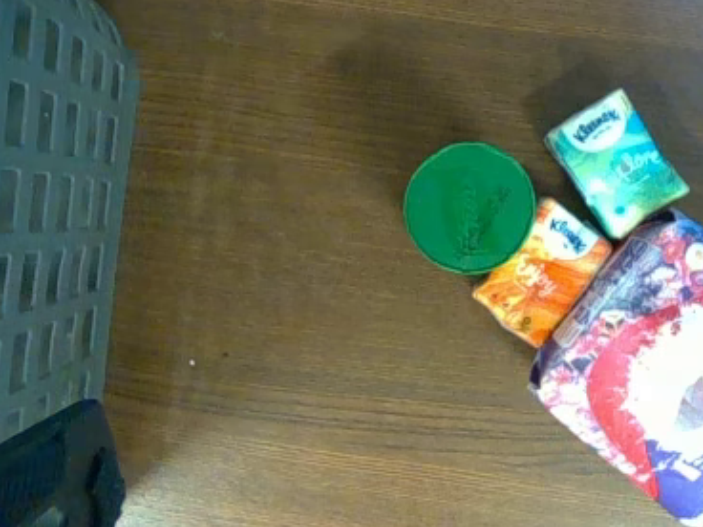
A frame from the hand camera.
Q: Does nudging the green lid toward the right edge of the picture mean closing in on the teal packet at <602, 146> sideways?
A: yes
Q: Which direction, left or right from the camera's perspective, does the teal packet at <602, 146> travel if someone pushes it directly away from the green lid?
A: right
